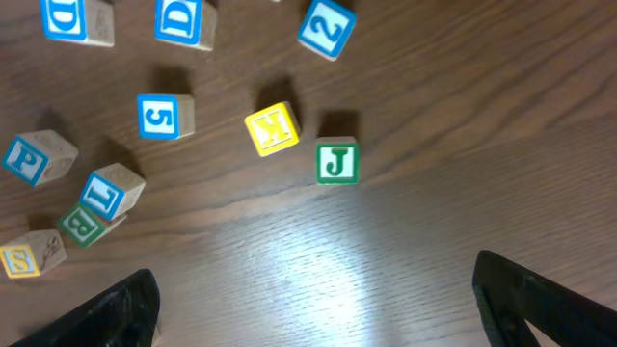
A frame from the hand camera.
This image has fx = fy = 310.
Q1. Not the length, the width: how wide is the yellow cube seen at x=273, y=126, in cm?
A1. 3.3 cm

